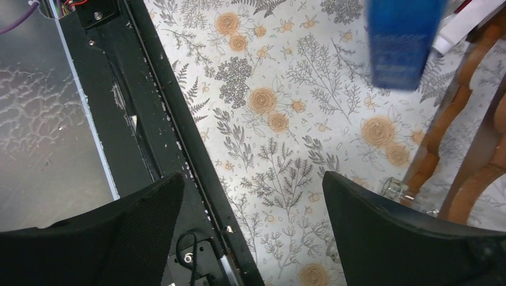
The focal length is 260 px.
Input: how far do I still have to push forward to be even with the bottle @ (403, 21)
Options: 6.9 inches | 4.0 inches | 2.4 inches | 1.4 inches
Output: 6.9 inches
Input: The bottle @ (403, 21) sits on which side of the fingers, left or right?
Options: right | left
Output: right
